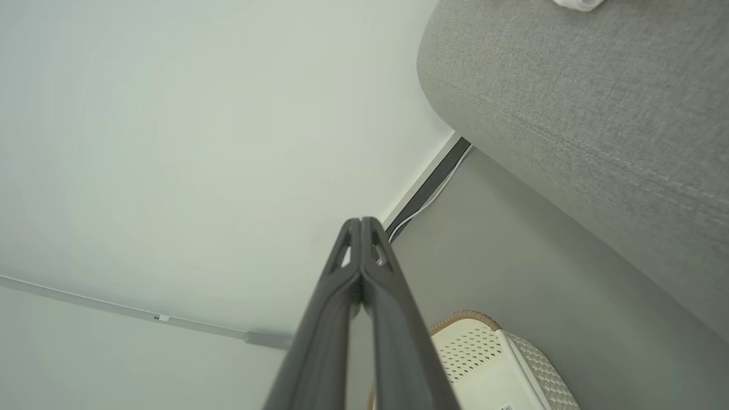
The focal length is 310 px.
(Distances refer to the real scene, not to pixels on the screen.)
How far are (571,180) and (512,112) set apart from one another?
77 mm

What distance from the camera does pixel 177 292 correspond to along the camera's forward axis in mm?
881

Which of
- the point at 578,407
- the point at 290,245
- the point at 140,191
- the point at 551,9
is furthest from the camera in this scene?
the point at 290,245

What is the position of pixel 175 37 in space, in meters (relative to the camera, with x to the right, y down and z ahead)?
(-0.341, -0.303, 0.532)

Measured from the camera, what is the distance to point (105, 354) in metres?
0.741

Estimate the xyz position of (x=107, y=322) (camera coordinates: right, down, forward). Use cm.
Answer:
(-70.4, 32.3, 80.0)

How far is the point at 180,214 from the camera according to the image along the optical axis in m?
0.742

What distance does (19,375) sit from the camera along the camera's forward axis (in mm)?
605

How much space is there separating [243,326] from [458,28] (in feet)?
3.425

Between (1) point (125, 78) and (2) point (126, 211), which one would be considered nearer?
(1) point (125, 78)

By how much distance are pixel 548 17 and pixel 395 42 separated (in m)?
0.433

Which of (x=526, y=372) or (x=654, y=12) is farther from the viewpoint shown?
(x=526, y=372)

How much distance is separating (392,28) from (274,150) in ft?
1.172

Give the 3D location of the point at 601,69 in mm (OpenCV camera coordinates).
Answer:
(150, -86, 196)

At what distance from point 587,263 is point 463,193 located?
0.312 metres

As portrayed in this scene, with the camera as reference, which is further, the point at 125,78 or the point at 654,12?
the point at 125,78

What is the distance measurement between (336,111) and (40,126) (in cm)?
59.1

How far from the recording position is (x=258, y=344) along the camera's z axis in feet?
3.350

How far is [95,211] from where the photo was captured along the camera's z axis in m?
0.686

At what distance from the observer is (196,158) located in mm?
670

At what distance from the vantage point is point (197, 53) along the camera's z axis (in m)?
0.554

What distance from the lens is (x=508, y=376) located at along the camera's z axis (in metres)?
0.414

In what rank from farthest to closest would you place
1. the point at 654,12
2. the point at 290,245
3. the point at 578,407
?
the point at 290,245 → the point at 578,407 → the point at 654,12
